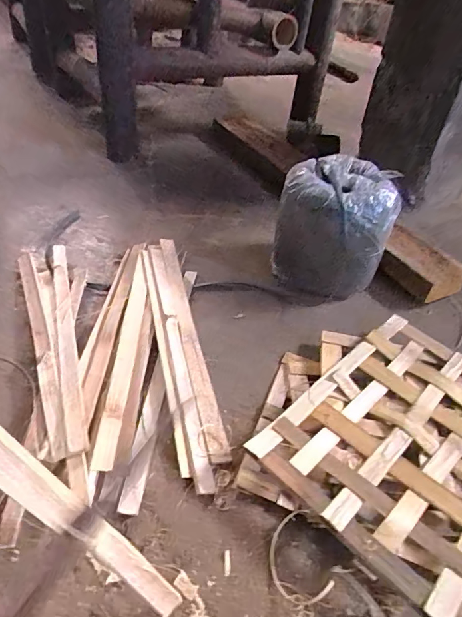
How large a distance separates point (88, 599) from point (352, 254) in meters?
0.540

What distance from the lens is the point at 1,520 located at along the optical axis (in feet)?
1.354

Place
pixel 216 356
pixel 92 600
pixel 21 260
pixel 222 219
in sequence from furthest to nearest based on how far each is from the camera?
pixel 222 219 → pixel 21 260 → pixel 216 356 → pixel 92 600

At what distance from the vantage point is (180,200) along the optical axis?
3.068 ft

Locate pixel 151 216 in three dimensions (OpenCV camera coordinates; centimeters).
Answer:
(-16.8, -19.3, 89.9)

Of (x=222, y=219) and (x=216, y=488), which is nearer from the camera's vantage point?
(x=216, y=488)

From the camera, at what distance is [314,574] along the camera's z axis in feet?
1.365

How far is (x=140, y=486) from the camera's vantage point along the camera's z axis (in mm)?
463

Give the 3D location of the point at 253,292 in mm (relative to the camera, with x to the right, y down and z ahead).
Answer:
(39, -28, 725)

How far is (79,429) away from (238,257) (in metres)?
0.435

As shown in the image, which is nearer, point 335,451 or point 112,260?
point 335,451

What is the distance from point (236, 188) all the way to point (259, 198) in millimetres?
60

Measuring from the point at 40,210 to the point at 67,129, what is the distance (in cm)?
51.3

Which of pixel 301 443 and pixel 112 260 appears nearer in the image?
pixel 301 443

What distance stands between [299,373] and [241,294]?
185 mm

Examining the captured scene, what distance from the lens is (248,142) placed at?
1.120 metres

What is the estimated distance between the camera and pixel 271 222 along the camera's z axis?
88.1 cm

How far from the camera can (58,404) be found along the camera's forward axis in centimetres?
50.0

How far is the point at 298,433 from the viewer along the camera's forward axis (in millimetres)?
489

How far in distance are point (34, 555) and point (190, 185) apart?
31.65 inches

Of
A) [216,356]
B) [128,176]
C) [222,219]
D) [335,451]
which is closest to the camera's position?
[335,451]

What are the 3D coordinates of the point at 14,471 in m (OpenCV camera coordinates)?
(-0.126, 0.095, 0.249)

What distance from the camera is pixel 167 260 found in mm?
726
